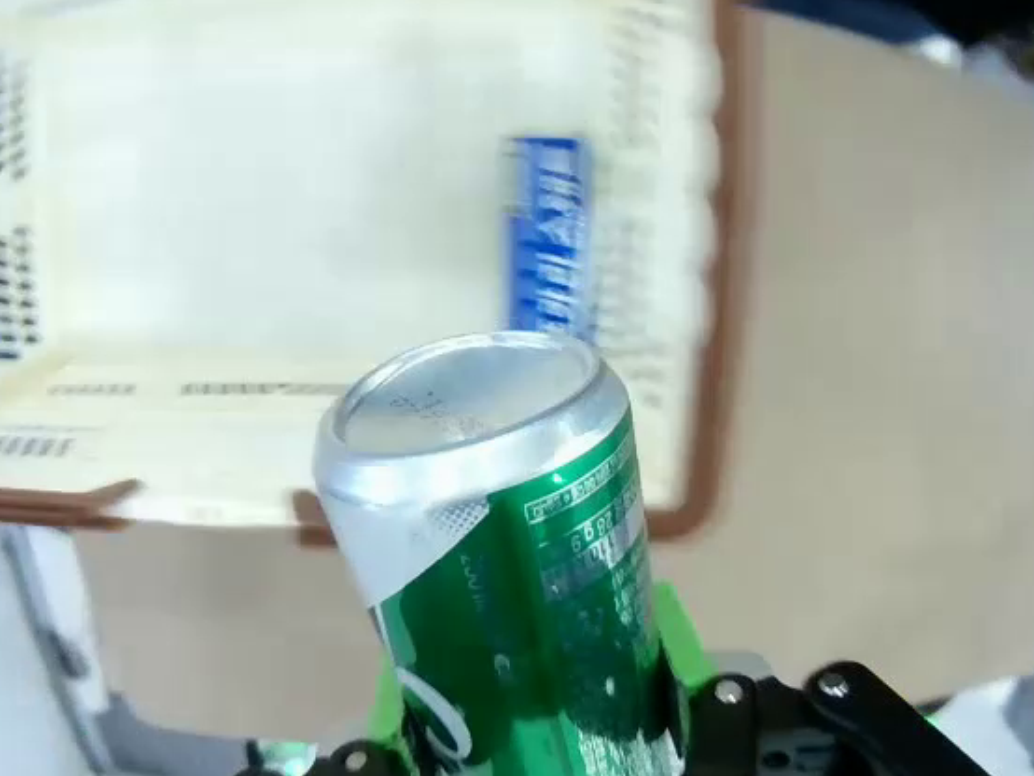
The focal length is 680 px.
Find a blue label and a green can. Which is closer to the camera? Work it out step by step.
Blue label: at (545, 239), depth: about 35.5 cm
Green can: at (495, 538), depth: about 9.4 cm
Depths: 9.4 < 35.5
Closer: green can
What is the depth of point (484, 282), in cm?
40.2
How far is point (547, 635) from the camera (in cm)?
10.1
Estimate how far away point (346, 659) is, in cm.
50.7
